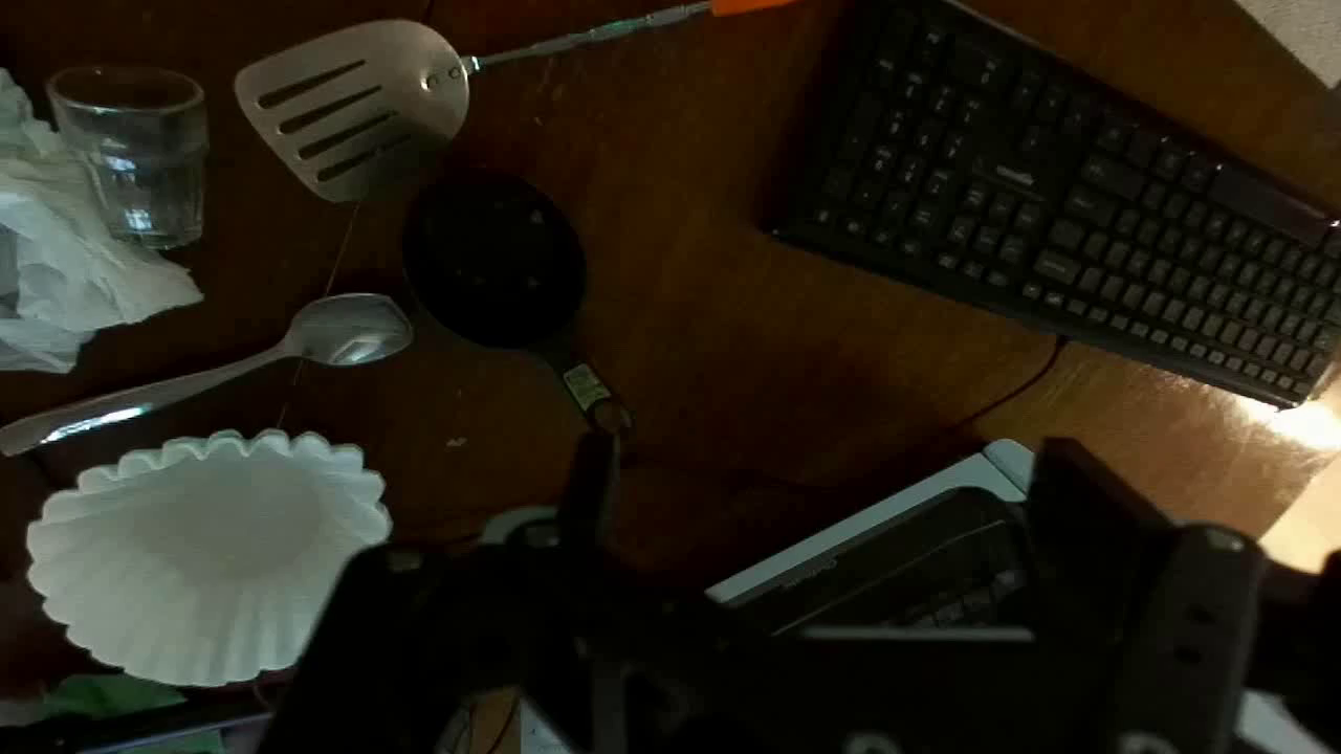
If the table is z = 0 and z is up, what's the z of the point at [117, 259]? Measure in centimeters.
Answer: 3.4 cm.
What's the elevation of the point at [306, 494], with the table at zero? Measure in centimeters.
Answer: 1.6 cm.
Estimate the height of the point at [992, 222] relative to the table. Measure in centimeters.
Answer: 1.9 cm.
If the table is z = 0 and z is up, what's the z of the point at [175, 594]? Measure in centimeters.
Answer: 3.3 cm.
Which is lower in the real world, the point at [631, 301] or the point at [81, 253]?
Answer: The point at [631, 301].
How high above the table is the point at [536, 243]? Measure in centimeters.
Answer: 0.0 cm.
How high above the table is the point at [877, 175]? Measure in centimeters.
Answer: 1.7 cm.
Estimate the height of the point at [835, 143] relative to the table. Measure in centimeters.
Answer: 1.5 cm.
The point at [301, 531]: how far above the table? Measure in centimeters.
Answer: 1.5 cm.
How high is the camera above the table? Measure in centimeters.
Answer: 38.5 cm.
